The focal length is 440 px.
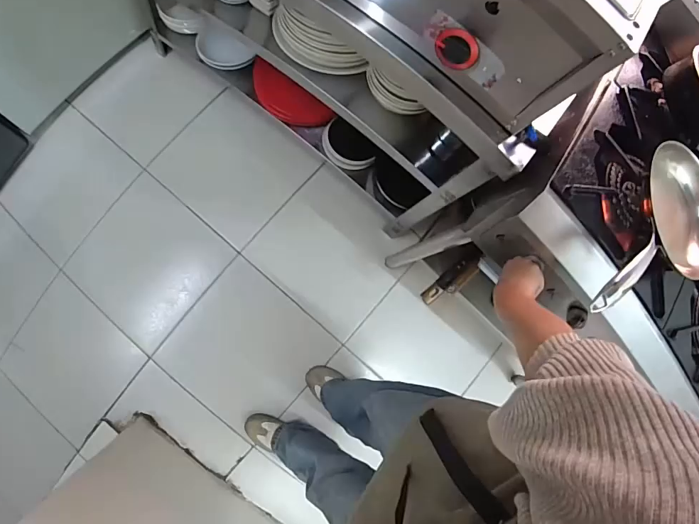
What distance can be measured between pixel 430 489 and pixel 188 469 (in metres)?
0.855

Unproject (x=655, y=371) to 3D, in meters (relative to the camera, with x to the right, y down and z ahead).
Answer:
(0.498, 0.155, 0.558)

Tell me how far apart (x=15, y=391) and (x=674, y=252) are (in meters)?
1.692

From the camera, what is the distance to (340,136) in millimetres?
1064

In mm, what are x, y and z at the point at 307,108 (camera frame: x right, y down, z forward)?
(-99, -392, 1051)

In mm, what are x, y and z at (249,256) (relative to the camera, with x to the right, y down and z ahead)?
(-285, -18, 1219)

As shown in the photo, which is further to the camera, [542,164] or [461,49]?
[542,164]

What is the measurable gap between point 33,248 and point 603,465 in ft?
4.619

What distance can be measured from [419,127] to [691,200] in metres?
0.581

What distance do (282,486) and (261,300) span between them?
26.09 inches

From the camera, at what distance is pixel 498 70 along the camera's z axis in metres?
0.514

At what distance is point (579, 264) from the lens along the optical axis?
0.544 metres

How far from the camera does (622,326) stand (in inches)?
22.33

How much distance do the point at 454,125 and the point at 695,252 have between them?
16.81 inches

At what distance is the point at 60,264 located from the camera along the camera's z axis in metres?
1.087

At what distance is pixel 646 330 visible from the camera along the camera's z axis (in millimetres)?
555

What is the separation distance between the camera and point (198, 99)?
119.2 centimetres

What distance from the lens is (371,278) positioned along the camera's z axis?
1.299 m

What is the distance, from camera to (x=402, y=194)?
1.054 m
